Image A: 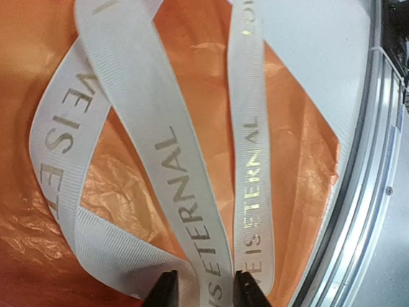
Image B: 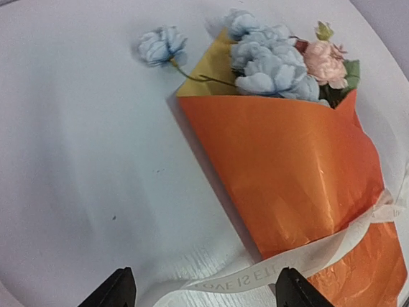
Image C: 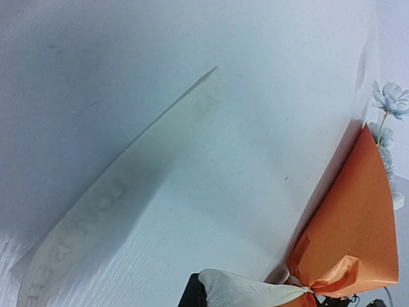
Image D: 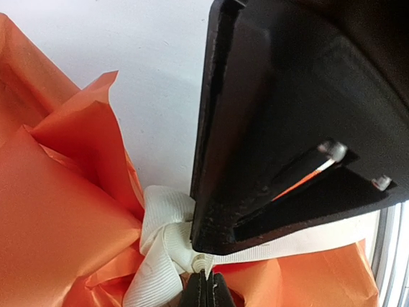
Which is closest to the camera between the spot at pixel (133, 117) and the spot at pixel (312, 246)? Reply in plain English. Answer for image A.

The spot at pixel (133, 117) sits closer.

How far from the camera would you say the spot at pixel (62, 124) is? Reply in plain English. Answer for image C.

Roughly 8.2 cm from the viewpoint.

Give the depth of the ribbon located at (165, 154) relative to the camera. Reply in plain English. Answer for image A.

The ribbon located at (165, 154) sits about 8.4 cm away.

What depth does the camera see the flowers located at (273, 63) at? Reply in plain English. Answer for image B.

Close to 20.9 cm.

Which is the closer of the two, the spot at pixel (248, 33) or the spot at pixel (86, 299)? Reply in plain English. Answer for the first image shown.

Should be the spot at pixel (86, 299).

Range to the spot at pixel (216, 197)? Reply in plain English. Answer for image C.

Looks like 15.8 cm.

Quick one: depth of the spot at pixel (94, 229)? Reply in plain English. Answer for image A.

The depth is 7.8 cm.

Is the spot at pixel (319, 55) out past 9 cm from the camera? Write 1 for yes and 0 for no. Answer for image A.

1

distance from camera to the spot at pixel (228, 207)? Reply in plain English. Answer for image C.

That's 17.1 cm.

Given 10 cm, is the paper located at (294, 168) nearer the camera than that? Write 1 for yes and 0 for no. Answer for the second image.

0

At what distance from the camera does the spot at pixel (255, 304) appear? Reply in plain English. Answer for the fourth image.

It's about 9.2 cm away.

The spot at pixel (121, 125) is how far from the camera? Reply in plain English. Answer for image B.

The camera is 24.2 cm from the spot at pixel (121, 125).

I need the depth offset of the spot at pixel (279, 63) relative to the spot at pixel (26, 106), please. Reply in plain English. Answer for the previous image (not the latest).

The spot at pixel (279, 63) is farther by 9.1 cm.

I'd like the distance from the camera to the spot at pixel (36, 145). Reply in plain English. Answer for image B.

Looks like 20.9 cm.

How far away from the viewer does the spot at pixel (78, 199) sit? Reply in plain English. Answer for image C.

About 9.5 cm.

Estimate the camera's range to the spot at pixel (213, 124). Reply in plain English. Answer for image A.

It's 11.8 cm away.

